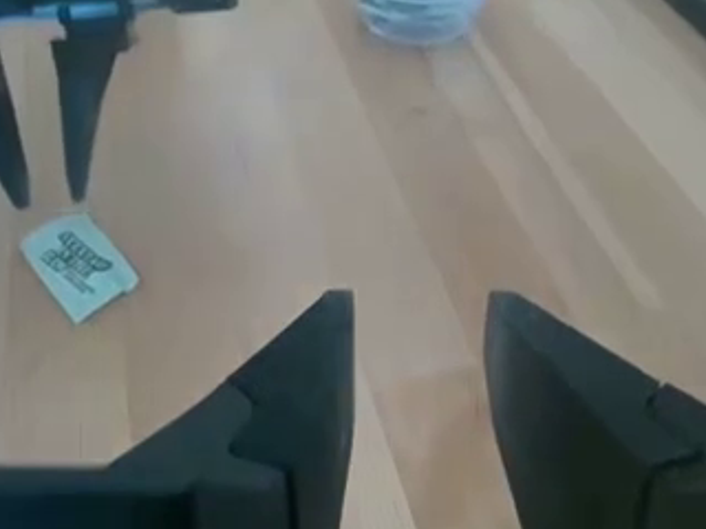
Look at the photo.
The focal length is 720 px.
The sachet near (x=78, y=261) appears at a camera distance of 32.5 centimeters.
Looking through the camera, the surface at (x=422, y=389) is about 28.8 centimeters away.
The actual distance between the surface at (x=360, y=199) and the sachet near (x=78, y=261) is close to 13.6 centimeters.
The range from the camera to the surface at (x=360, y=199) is 35.7 centimeters.
